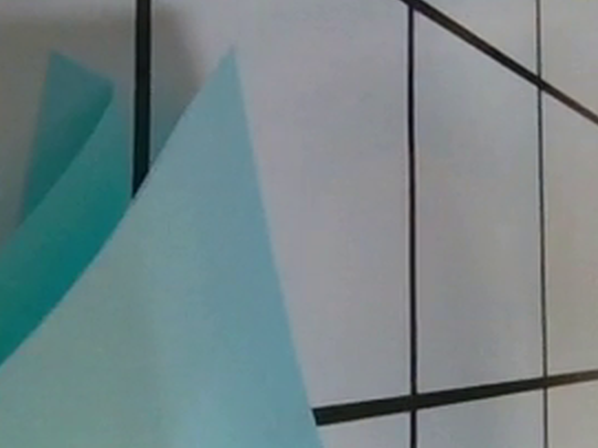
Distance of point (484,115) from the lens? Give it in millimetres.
267 millimetres
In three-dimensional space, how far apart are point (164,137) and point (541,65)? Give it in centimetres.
20.6 centimetres
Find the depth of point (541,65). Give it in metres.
0.316 metres
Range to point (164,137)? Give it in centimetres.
14.3 centimetres
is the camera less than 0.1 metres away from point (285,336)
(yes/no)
no
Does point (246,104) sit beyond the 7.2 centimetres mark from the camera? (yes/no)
yes
